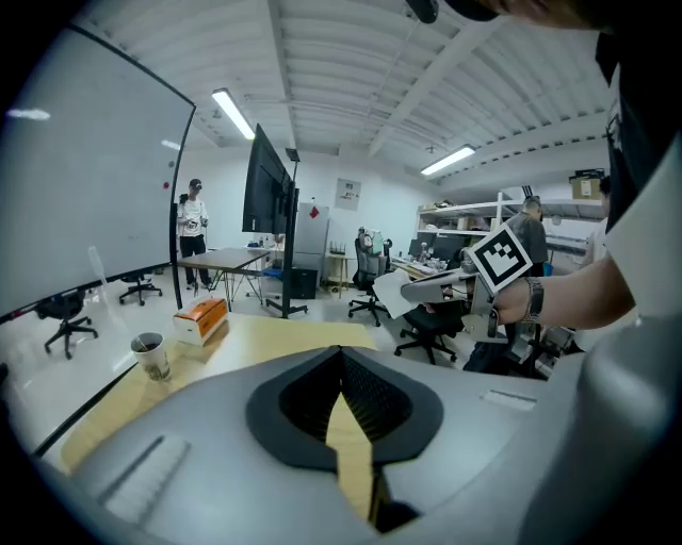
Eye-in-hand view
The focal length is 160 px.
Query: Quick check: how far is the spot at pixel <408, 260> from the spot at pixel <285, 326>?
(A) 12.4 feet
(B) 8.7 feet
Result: (B)
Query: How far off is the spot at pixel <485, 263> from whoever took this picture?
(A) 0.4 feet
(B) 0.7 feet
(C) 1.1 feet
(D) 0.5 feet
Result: (D)
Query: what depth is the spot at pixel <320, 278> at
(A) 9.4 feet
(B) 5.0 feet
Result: (A)
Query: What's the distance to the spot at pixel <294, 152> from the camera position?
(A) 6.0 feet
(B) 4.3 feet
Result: (B)
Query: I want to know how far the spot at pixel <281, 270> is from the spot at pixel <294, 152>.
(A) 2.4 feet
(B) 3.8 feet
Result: (B)
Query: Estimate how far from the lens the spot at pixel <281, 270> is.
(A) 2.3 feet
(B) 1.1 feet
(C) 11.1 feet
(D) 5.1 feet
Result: (D)
